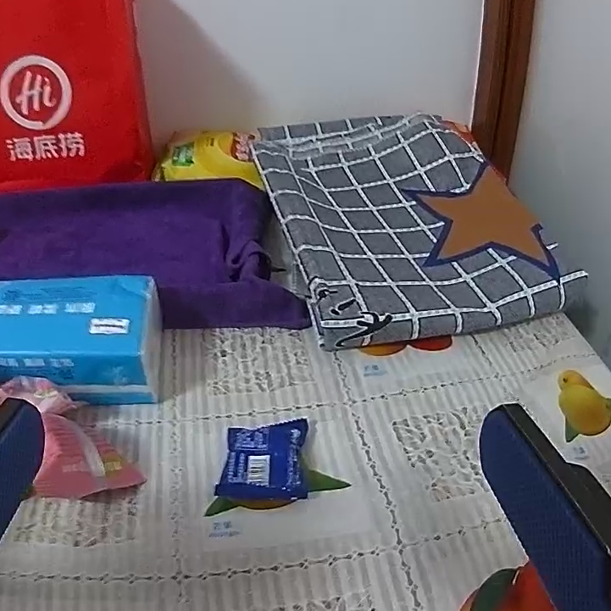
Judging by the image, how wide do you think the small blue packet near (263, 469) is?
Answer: 4.4 cm.
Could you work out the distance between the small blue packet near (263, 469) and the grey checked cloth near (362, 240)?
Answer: 25.1 cm.
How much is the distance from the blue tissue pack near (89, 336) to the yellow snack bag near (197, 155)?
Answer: 32.5 cm.
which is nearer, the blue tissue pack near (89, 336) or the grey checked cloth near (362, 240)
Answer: The blue tissue pack.
